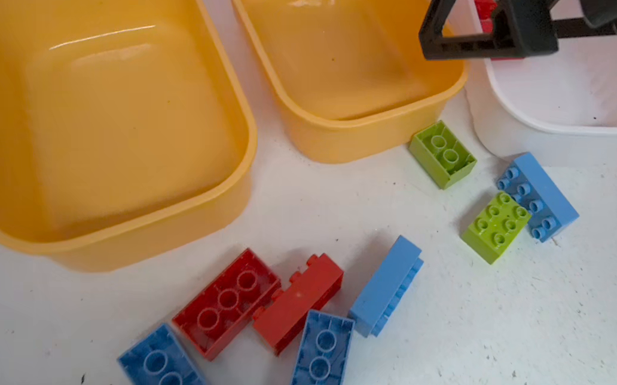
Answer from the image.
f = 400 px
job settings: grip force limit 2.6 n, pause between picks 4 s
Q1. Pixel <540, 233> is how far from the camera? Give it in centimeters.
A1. 30.2 cm

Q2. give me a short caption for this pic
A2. toy bricks scattered beside plastic bins

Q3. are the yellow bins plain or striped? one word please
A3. plain

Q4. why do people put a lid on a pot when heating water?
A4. to trap heat so it boils faster

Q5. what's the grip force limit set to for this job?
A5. the grip force limit is 2.6 n.

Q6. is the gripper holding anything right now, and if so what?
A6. it doesn't look like it's holding anything.

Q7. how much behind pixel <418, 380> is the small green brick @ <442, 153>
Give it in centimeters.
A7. 7.4 cm

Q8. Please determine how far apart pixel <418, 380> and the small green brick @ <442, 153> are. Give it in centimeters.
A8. 17.4 cm

